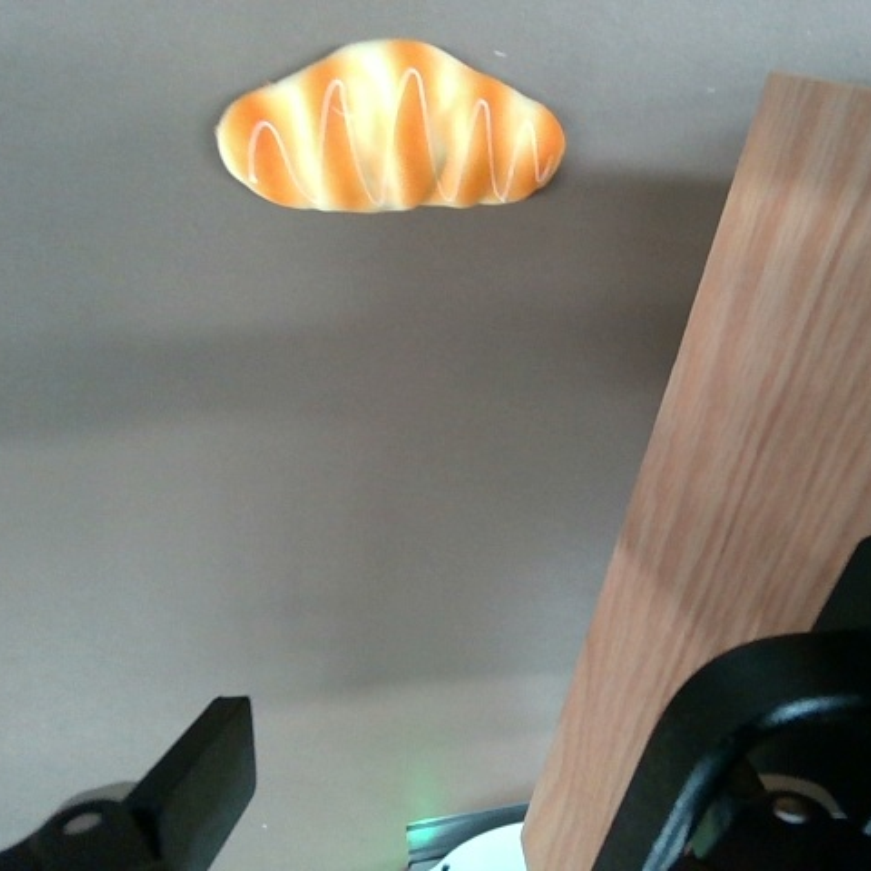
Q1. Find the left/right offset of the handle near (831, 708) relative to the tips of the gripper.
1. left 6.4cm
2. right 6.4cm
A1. 2.

